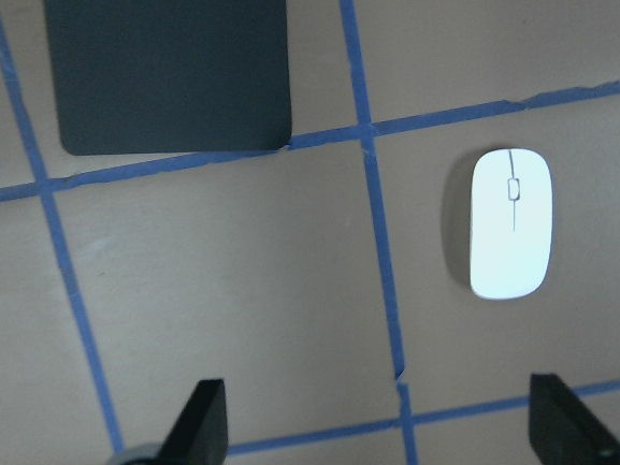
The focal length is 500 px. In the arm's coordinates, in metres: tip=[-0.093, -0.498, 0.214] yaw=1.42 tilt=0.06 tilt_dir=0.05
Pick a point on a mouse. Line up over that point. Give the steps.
Mouse: at (510, 236)
Going straight down, the gripper lands at: (350, 238)
Error right in the image: about 0.116 m
Error up in the image: about 0.004 m
Image right, in the arm's axes = (cos(yaw), sin(yaw)) = (cos(1.42), sin(1.42)) = (0.150, 0.989)
Image up, in the arm's axes = (-sin(yaw), cos(yaw)) = (-0.989, 0.150)
Move = error right * image right + error up * image up = 0.116 * (0.150, 0.989) + 0.004 * (-0.989, 0.150) = (0.013, 0.115) m
Target = tip + move = (-0.093, -0.498) + (0.013, 0.115) = (-0.080, -0.383) m
Length of the move = sqrt(0.013^2 + 0.115^2) = 0.116 m
Lined up before the move (within 0.02 m)? 0.116 >= 0.02, so no
